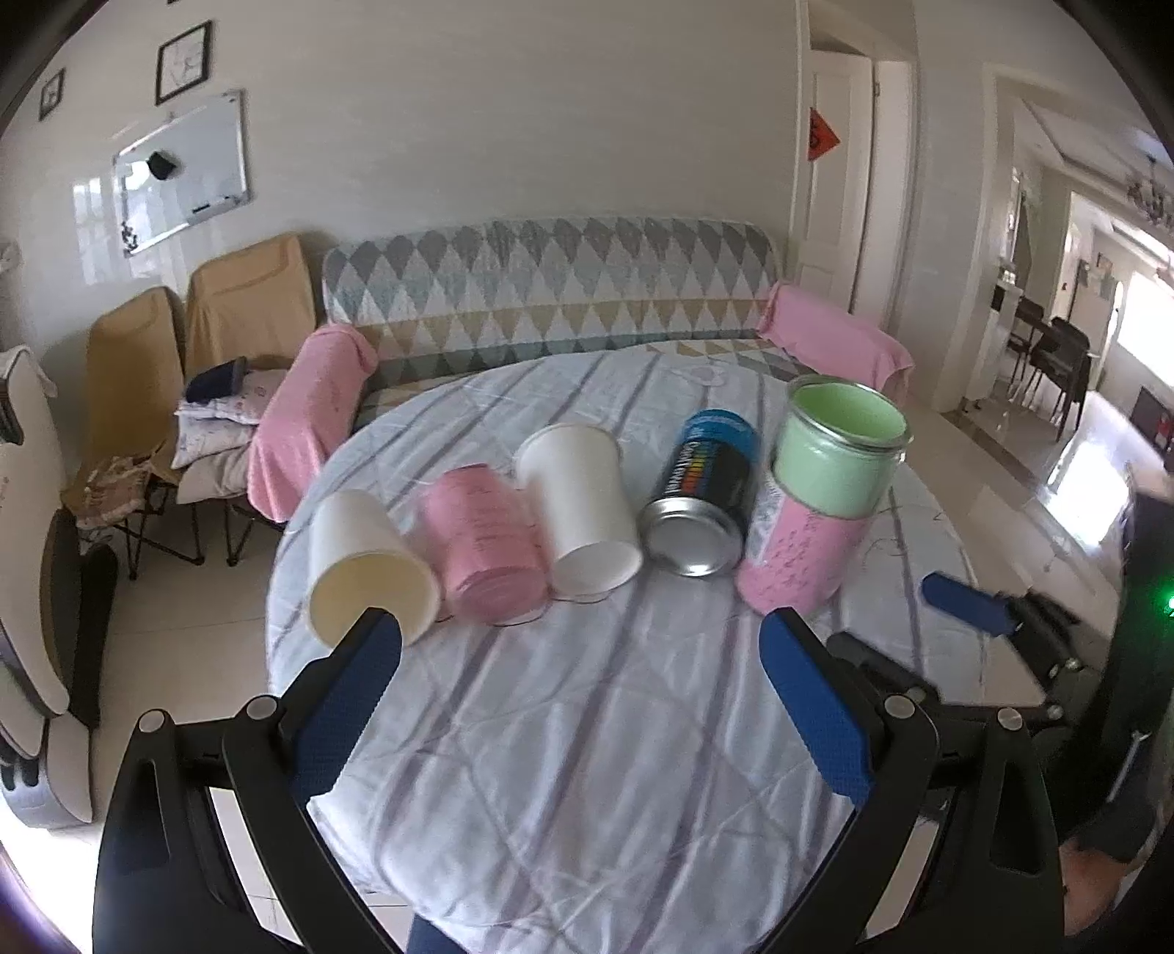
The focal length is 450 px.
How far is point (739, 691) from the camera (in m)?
0.209
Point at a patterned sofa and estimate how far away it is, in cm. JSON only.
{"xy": [551, 287], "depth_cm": 129.2}
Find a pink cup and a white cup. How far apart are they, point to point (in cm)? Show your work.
Pink cup: pixel (487, 553), depth ≈ 22.2 cm
White cup: pixel (582, 505), depth ≈ 24.5 cm
Offset in the image plane ≈ 5.3 cm
Depth offset = 24.5 − 22.2 = 2.3 cm
Distance = √(offset in the image plane² + depth offset²) = √(5.3² + 2.3²) = 5.8 cm
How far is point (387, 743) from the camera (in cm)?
18.4
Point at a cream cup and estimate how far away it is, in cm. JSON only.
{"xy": [366, 565], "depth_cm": 20.3}
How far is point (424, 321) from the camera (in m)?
1.222
